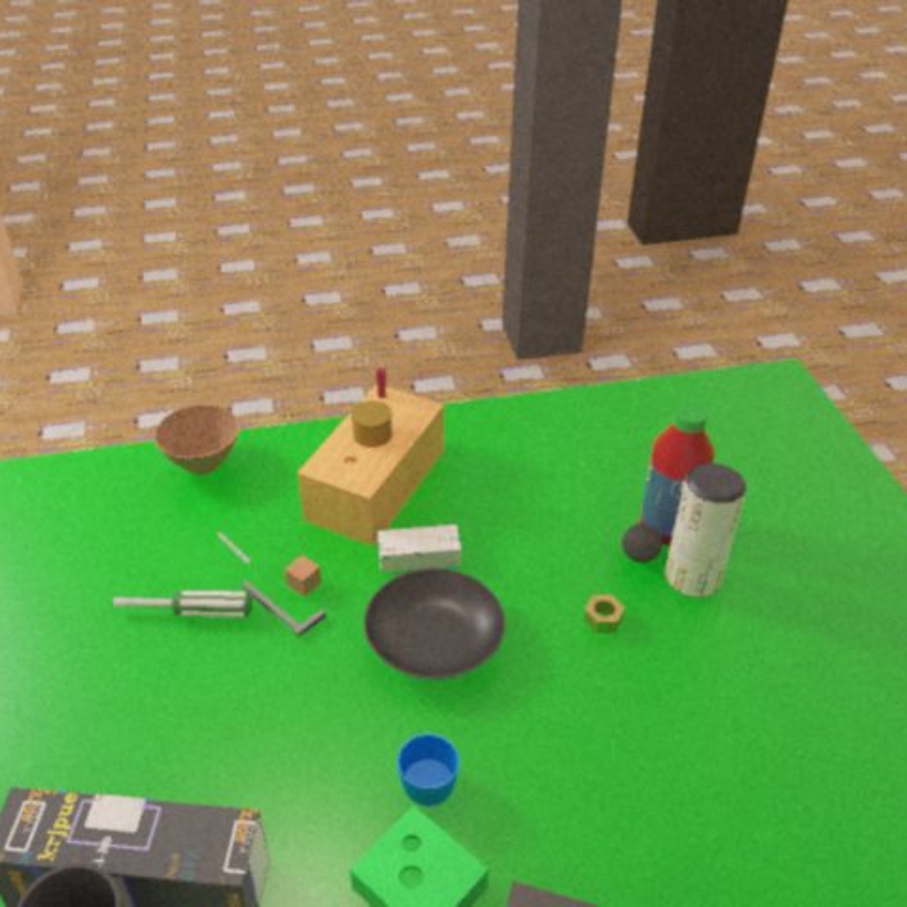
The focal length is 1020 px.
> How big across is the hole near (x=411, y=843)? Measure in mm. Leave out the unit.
15
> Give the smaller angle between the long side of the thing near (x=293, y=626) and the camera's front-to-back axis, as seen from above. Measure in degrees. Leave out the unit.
48
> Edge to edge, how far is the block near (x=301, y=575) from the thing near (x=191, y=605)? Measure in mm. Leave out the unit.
40
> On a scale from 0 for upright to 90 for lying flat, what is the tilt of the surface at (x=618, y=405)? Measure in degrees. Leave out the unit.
90
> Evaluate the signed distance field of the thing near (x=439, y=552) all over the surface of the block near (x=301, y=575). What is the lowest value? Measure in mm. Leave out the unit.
61
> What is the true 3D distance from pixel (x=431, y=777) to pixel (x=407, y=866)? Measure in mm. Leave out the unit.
95
